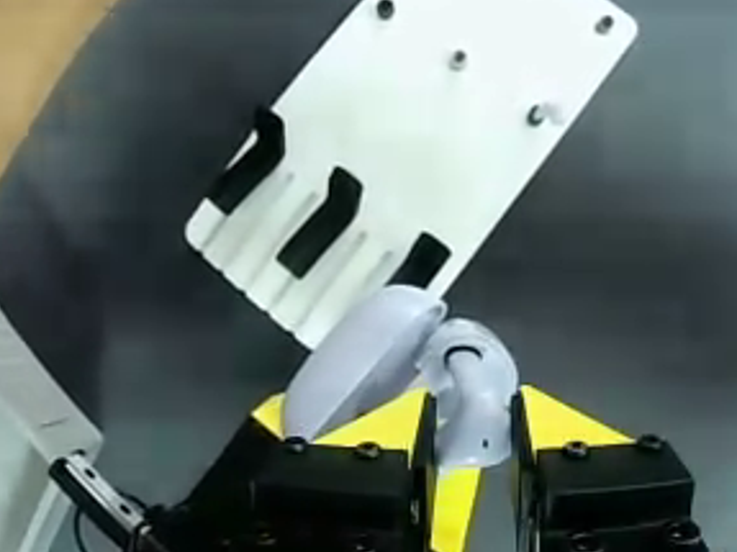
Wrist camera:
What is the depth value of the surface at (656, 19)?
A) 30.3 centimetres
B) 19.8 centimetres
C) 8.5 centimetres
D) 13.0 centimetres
A
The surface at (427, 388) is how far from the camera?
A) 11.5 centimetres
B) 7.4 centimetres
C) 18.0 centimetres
A
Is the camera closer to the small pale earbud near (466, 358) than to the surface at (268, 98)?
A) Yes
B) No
A
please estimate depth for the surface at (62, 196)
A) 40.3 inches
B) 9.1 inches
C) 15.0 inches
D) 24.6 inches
C
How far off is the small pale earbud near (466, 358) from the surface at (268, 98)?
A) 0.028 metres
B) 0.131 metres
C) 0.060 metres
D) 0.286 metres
D
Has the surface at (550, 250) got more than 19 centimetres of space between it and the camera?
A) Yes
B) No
A
